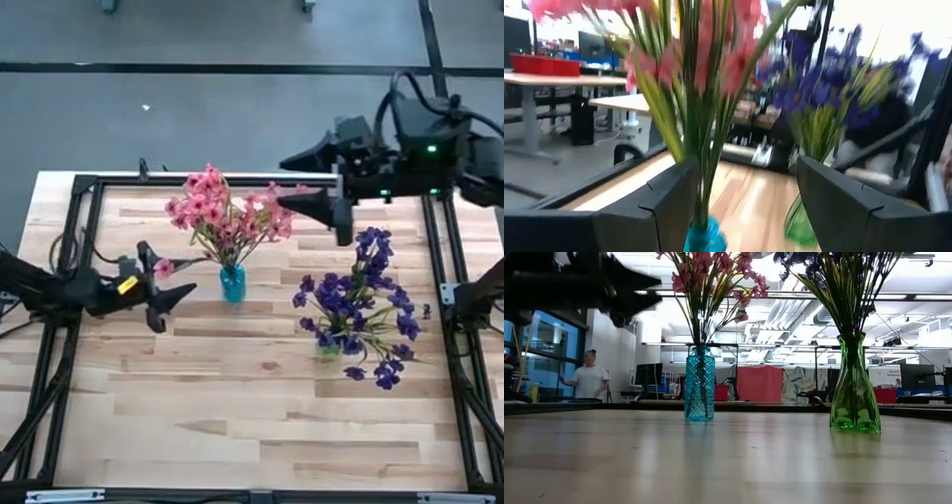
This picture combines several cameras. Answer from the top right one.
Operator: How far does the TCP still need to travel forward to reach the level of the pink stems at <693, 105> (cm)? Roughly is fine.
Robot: 5cm forward.
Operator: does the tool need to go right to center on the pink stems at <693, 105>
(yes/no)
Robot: no
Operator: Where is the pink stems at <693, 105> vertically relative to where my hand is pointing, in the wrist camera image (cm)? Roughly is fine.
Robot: Offset is 2cm up.
